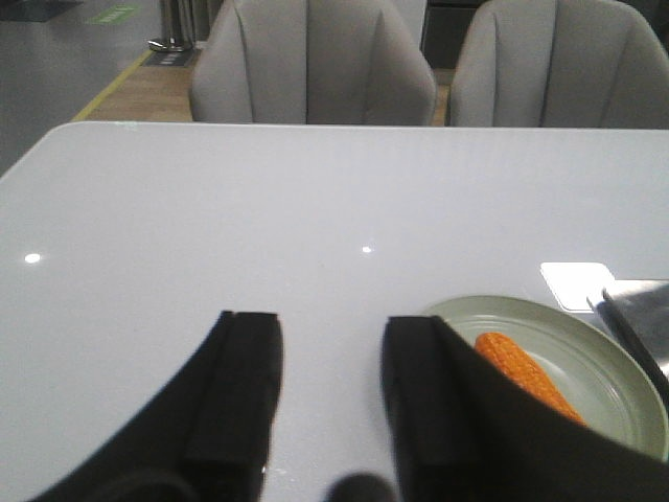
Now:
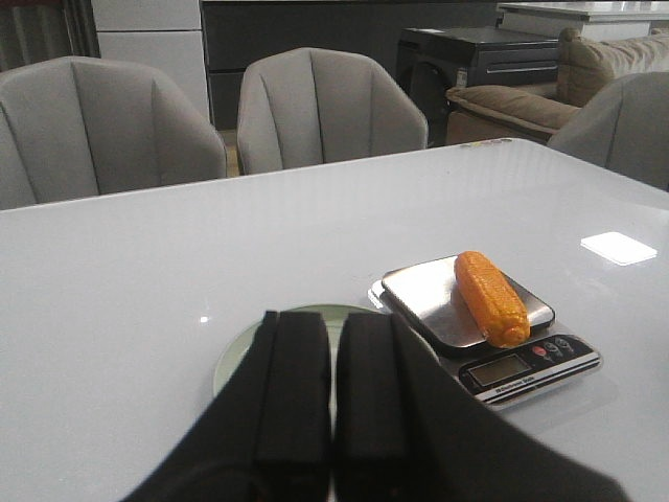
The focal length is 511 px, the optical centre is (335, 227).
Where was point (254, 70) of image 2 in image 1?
[489, 9]
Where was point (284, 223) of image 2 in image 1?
[489, 189]
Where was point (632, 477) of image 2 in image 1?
out of view
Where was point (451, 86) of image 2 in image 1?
out of view
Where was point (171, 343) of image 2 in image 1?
[353, 294]
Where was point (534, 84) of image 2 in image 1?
out of view
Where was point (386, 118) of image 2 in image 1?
[634, 83]
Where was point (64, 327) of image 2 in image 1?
[259, 250]
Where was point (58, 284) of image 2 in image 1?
[260, 205]
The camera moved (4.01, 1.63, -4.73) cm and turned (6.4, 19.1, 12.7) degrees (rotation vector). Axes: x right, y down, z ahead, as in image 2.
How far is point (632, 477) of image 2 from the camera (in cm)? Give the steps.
Same point in image 1: out of view, so can't triangulate
Estimated depth ≈ 39.2 cm
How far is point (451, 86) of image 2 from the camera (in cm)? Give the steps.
Same point in image 1: out of view, so can't triangulate
Estimated depth ≈ 212.7 cm
